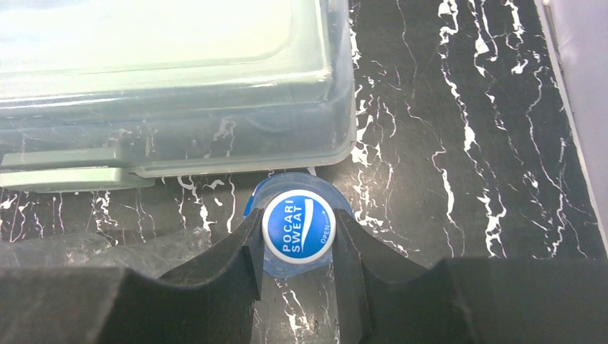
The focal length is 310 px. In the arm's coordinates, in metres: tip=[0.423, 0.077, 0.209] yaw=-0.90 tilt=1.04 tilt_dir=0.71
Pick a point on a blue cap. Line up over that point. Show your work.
Blue cap: pixel (298, 220)
Going straight down, the gripper lands at: (300, 214)
Gap right in the picture ≈ 0.000 m
Gap up in the picture ≈ -0.003 m
Picture right, in the arm's axes = (cos(yaw), sin(yaw)) = (cos(-0.90), sin(-0.90)) = (0.622, -0.783)
Picture up, in the arm's axes = (-sin(yaw), cos(yaw)) = (0.783, 0.622)
Move = gap right · picture right + gap up · picture up = 0.000 · (0.622, -0.783) + (-0.003) · (0.783, 0.622) = (-0.002, -0.002) m
Target = tip + move = (0.423, 0.077) + (-0.002, -0.002) = (0.421, 0.075) m
Distance to move = √((-0.002)² + (-0.002)²) = 0.003 m
Lined up to begin with (within 0.02 m)? 0.003 < 0.02, so yes
